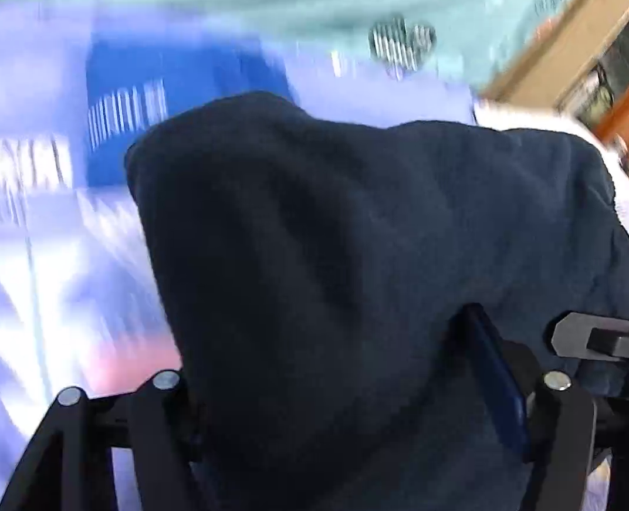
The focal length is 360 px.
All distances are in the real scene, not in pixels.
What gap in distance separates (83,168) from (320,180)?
0.25 m

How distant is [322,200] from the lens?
97 millimetres

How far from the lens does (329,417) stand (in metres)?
0.09

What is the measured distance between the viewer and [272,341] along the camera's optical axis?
88mm

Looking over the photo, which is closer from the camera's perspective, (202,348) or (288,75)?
(202,348)

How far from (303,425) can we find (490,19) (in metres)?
0.79

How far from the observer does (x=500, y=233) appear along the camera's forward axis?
0.393 ft

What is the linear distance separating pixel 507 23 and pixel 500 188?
730mm

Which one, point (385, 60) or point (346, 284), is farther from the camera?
point (385, 60)

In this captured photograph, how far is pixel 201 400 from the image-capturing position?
8.2 centimetres

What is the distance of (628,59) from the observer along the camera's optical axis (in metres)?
0.99

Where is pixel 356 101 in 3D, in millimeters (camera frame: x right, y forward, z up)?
(55, 467, 212)

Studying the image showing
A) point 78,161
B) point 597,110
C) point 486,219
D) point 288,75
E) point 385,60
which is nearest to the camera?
point 486,219

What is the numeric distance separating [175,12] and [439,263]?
1.443 feet

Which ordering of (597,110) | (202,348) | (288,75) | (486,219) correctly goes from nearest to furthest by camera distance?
(202,348) < (486,219) < (288,75) < (597,110)

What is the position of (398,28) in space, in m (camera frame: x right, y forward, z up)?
(0.139, 0.538, 0.401)

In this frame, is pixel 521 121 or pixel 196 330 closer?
pixel 196 330

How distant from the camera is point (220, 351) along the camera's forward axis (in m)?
0.09

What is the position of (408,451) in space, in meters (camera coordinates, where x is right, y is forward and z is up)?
(0.026, 0.096, -0.061)

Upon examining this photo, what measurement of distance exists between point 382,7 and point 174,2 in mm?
321

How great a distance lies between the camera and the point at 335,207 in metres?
0.10

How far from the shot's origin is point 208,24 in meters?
0.37

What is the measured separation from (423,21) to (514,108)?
49.2 cm
